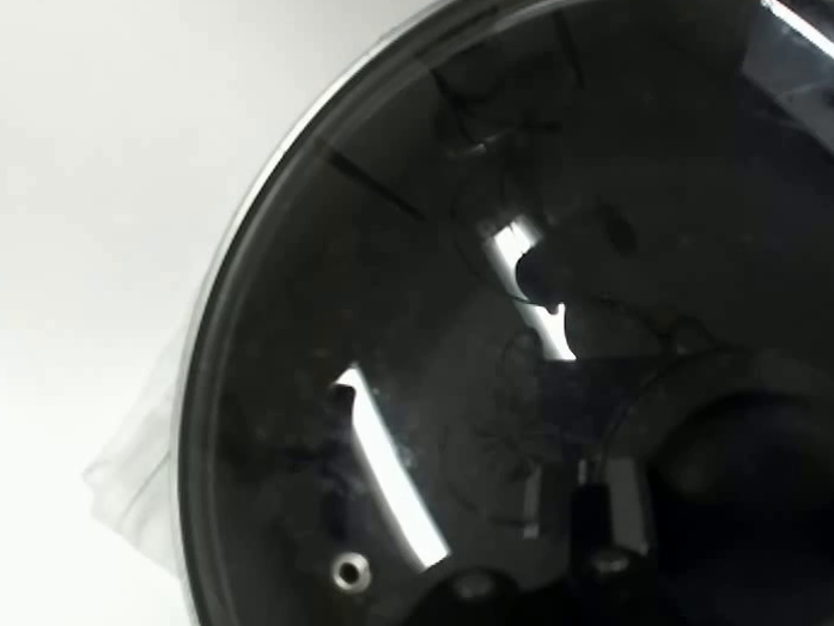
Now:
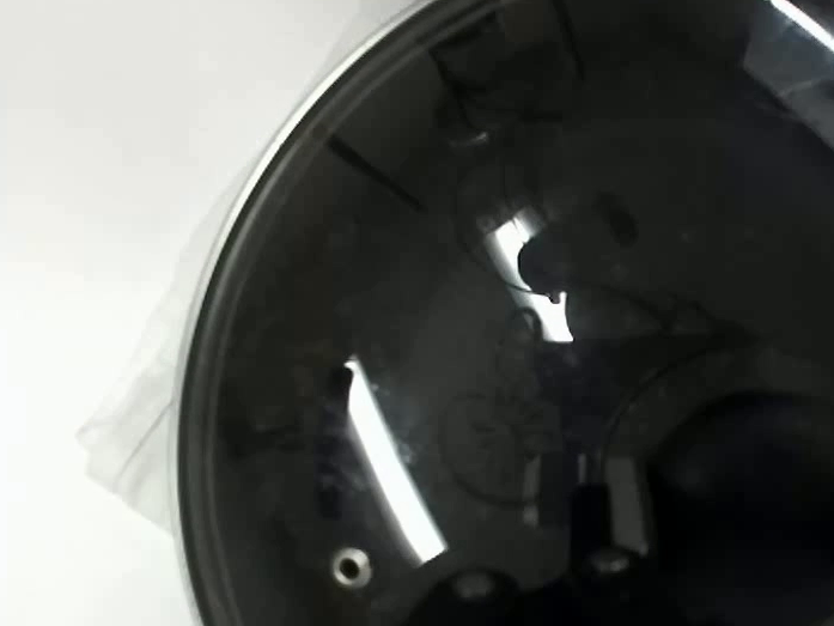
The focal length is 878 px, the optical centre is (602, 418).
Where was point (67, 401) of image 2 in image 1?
[76, 442]
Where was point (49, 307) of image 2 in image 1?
[63, 348]
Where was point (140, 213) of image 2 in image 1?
[158, 258]
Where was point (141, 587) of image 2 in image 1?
out of view
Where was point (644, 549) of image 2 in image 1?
on the gripper
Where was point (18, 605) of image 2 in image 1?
out of view
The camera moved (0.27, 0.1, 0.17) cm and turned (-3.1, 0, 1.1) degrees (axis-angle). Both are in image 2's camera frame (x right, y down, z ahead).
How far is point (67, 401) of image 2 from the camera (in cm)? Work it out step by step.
Same point in image 1: (76, 442)
Lens distortion: small
Corrected for the turn = (76, 442) rotated by (3.1, 0, -1.1) degrees = (76, 405)
Shift in x = 76 − 67 = 9 px, too small to triangulate
Estimated depth ≈ 32.9 cm
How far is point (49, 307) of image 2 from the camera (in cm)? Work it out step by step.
Same point in image 1: (63, 348)
Lens distortion: small
Corrected for the turn = (63, 348) rotated by (3.1, 0, -1.1) degrees = (58, 310)
Shift in x = 58 − 49 = 9 px, too small to triangulate
Estimated depth ≈ 32.5 cm
